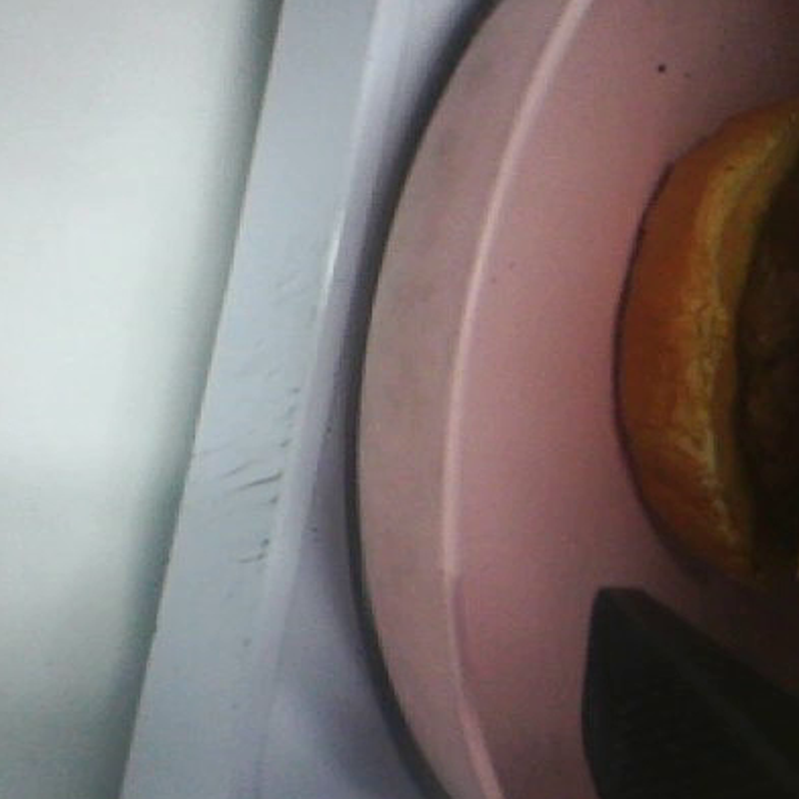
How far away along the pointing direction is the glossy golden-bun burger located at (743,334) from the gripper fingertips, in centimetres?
The remaining forward travel before the fingers are even with the glossy golden-bun burger located at (743,334) is 10.4 centimetres.
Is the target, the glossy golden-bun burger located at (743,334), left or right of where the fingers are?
Relative to my fingers, the glossy golden-bun burger located at (743,334) is on my right.
